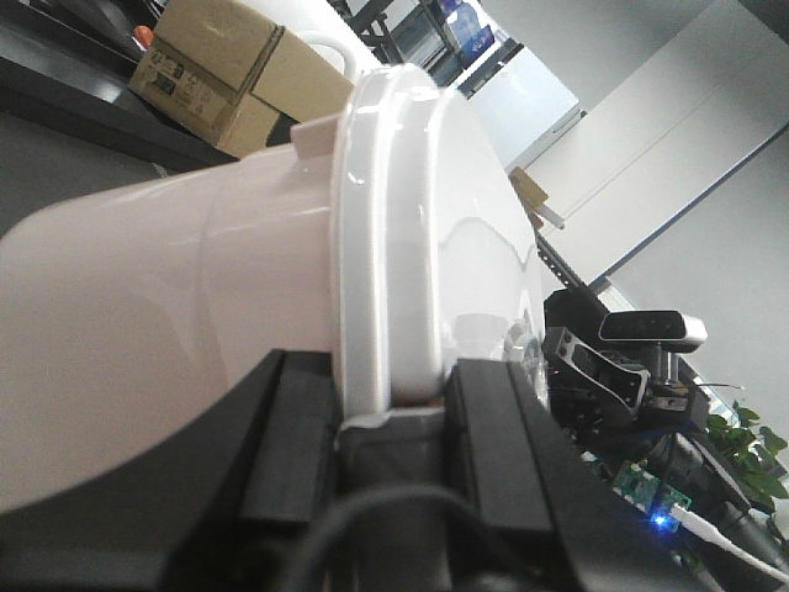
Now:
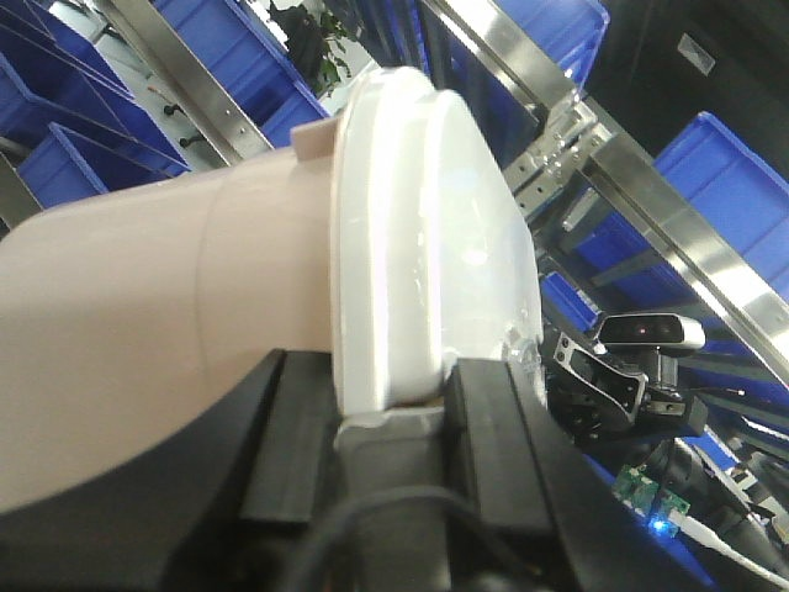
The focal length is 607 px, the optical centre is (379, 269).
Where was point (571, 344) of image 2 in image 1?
[573, 339]
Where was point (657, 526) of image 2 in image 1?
[658, 521]
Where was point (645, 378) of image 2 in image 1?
[647, 373]
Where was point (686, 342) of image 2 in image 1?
[687, 338]
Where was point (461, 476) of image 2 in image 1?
on the gripper
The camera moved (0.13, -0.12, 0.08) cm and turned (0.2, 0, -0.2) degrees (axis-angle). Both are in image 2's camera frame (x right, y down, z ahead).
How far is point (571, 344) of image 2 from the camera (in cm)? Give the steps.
Match in image 1: (573, 339)
Lens distortion: small
Corrected for the turn = (573, 339) rotated by (-0.2, 0, 0.2) degrees = (573, 342)
Parallax in x = 573 - 571 = 2 px, too small to triangulate
Depth ≈ 40.1 cm
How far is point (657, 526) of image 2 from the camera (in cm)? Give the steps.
Match in image 1: (658, 521)
Lens distortion: small
Corrected for the turn = (658, 521) rotated by (-0.2, 0, 0.2) degrees = (658, 524)
Parallax in y = 524 - 526 = -2 px, too small to triangulate
Depth ≈ 44.6 cm
